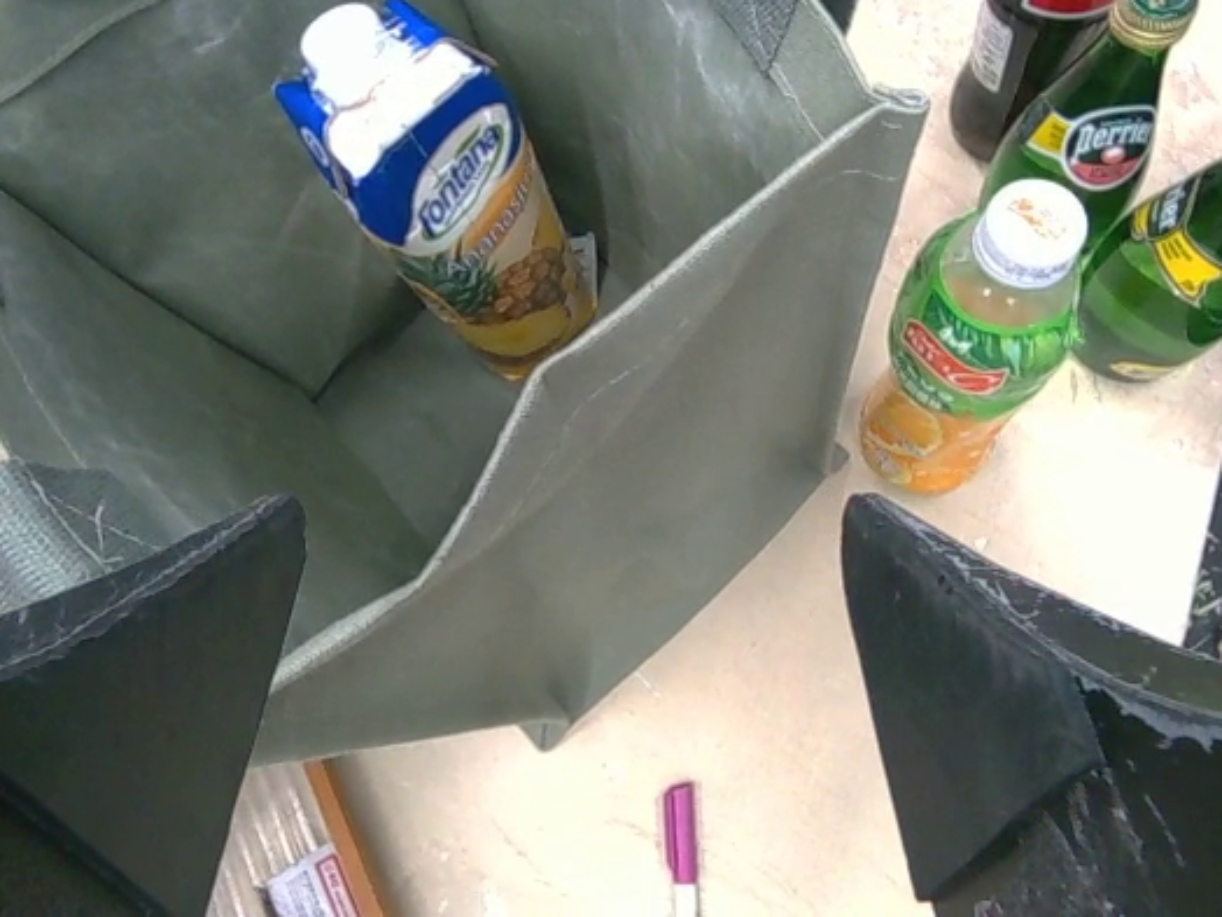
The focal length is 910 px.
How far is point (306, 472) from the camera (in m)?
0.41
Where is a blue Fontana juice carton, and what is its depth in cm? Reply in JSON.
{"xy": [404, 117], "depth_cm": 31.2}
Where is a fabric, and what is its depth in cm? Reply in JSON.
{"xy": [197, 334], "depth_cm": 41.7}
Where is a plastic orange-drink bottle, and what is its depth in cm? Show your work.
Location: (985, 311)
Edge pixels: (898, 294), (1054, 372)
Apparent span = sqrt((1054 - 898)^2 + (372 - 294)^2) = 174 px
Real span ≈ 6.0 cm
Distance = focal length * real span / apparent span = 910 * 6.0 / 174 = 31.4 cm
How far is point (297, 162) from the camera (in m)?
0.40
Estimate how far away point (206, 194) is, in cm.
37.6
